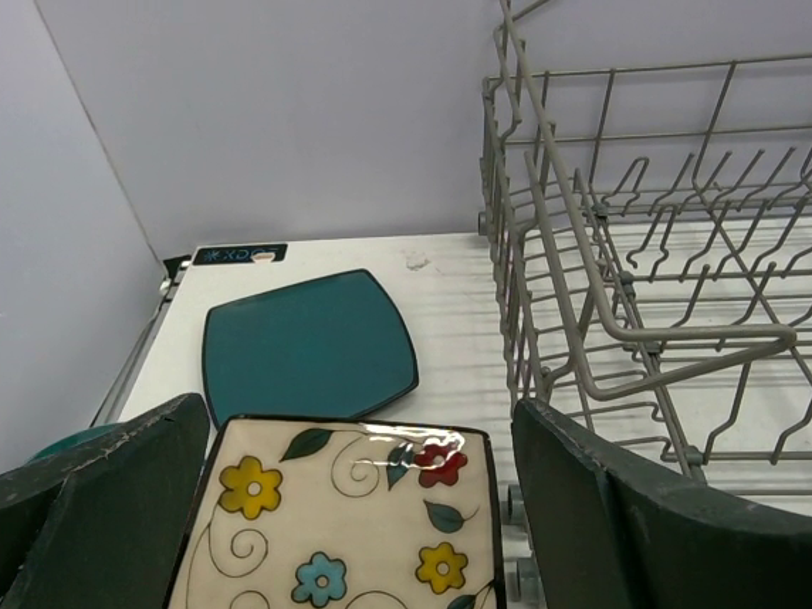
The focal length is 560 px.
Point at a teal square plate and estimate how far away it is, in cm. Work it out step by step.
Position in the image: (310, 345)
Endpoints: (203, 379), (407, 332)
Span in the image = sqrt((407 - 203)^2 + (379 - 332)^2) = 209 px
True span: about 18.6 cm
Distance from the camera = focal length * true span / span in the image = 560 * 18.6 / 209 = 49.8 cm
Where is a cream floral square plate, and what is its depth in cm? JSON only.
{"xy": [345, 547], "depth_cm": 37.3}
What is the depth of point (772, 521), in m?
0.065
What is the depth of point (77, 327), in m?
0.531
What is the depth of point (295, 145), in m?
0.578
